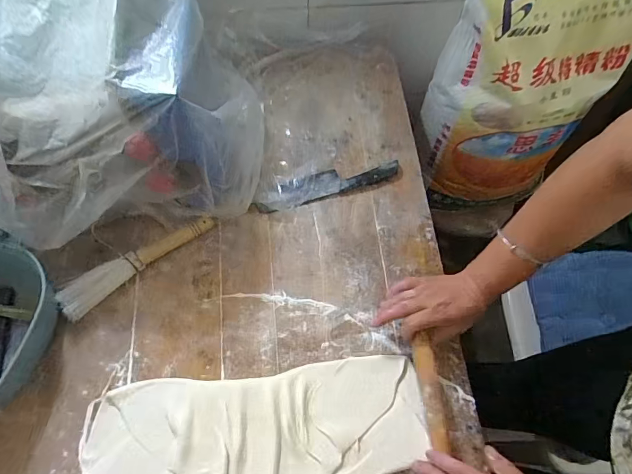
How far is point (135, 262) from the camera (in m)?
0.592
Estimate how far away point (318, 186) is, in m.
0.673
